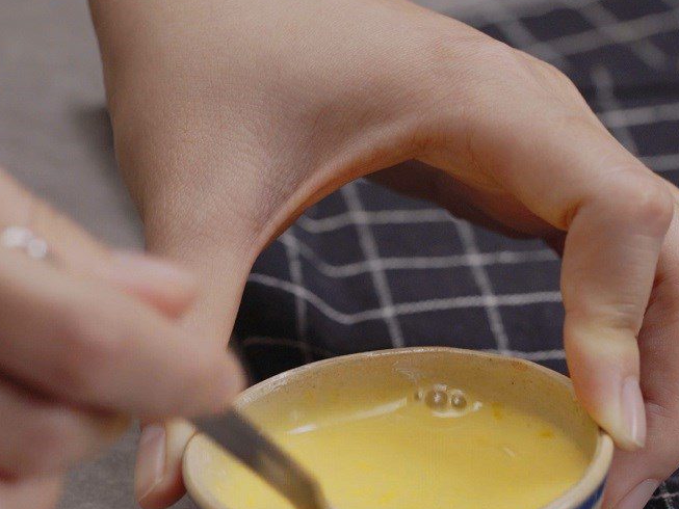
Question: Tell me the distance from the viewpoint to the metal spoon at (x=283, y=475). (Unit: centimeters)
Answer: It's 36.5 cm away.

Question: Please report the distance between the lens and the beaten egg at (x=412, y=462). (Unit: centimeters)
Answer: Somewhere near 40.5 cm.

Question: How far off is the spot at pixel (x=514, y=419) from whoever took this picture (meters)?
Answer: 0.415 m, roughly.

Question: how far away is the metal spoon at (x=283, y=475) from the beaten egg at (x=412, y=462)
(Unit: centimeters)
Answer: Roughly 4.8 cm in a straight line.

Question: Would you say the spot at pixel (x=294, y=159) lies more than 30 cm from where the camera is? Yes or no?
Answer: yes

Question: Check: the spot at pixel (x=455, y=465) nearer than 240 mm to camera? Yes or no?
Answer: no

